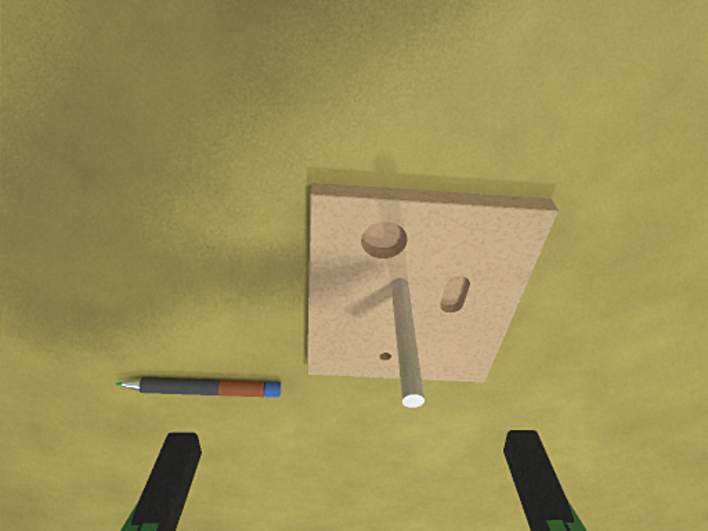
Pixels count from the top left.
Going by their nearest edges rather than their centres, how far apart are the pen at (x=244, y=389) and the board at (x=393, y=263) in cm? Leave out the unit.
2.6
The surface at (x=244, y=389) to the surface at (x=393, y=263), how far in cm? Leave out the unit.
13.4
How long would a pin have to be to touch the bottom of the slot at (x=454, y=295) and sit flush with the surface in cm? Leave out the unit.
0.6
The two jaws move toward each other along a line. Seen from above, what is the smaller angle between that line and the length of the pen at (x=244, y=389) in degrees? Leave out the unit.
4
